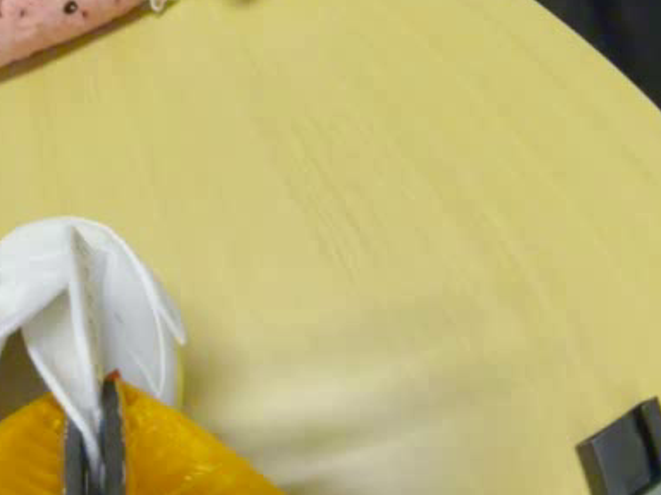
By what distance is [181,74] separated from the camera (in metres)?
0.460

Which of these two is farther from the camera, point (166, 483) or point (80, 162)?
point (80, 162)

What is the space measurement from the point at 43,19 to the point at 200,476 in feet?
1.620

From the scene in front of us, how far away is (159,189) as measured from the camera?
1.274 ft

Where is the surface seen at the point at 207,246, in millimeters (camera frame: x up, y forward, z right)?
(1, 360, -80)

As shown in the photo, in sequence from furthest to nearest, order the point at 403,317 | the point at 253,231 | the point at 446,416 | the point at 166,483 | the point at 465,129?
1. the point at 465,129
2. the point at 253,231
3. the point at 403,317
4. the point at 446,416
5. the point at 166,483

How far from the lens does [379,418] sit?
0.970 ft

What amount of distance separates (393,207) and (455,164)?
0.208 ft

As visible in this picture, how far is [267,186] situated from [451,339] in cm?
17.7

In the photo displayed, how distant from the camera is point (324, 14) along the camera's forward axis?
504 millimetres

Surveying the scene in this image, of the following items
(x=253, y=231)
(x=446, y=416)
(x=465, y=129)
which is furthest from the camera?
(x=465, y=129)

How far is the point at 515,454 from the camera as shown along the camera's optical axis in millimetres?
278

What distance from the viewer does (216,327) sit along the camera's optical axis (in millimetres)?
327

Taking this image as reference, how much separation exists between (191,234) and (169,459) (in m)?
0.271

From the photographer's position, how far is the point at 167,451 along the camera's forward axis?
0.113m

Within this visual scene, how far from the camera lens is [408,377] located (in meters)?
0.309

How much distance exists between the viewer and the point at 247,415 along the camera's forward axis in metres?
0.296

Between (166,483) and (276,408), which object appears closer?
(166,483)

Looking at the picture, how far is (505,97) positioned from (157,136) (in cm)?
29.1

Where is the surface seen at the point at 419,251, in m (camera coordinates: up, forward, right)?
(-0.005, 0.354, 0.058)

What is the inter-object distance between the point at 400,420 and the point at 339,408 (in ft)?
0.116

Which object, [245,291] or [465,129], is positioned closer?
[245,291]

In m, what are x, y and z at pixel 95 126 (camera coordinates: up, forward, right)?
(0.117, 0.429, -0.198)
